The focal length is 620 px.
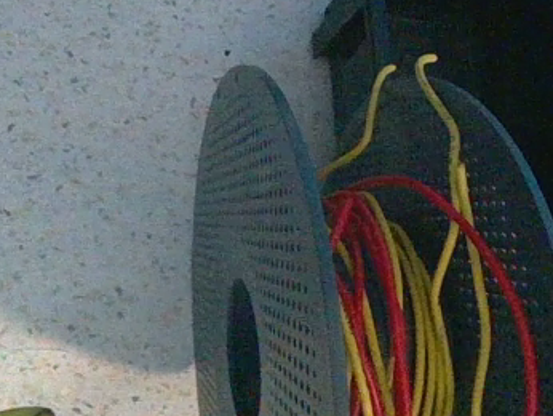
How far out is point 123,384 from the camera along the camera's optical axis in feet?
1.002

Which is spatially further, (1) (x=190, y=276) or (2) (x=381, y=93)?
(1) (x=190, y=276)

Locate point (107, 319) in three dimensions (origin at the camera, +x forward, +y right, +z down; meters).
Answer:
(0.308, -0.079, 0.053)

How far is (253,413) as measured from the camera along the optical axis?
0.222m

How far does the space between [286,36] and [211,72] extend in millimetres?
50

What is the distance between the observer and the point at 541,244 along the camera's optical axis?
6.07 inches

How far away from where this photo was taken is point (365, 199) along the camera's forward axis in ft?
0.686

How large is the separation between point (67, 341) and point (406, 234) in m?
0.174

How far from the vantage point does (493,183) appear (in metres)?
0.173

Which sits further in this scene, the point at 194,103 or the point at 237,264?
the point at 194,103

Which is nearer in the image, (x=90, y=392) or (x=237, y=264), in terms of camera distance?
(x=237, y=264)

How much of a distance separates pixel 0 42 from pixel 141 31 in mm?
65

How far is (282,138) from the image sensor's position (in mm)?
159

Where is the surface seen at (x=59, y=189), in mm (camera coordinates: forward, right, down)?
(311, -102, -9)

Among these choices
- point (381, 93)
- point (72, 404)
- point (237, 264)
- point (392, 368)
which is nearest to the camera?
point (392, 368)

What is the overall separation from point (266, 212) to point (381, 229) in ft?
0.132

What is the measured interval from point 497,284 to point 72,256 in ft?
0.686

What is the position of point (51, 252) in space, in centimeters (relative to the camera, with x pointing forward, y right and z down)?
(30.6, -10.4, 2.1)

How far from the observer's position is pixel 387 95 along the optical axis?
238 mm

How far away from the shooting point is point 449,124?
19.1 centimetres

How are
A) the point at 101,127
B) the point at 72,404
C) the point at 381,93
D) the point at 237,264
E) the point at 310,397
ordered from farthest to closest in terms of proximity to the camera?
the point at 101,127 → the point at 72,404 → the point at 381,93 → the point at 237,264 → the point at 310,397

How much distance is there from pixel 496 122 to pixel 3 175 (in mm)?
230

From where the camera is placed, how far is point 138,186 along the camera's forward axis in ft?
1.054
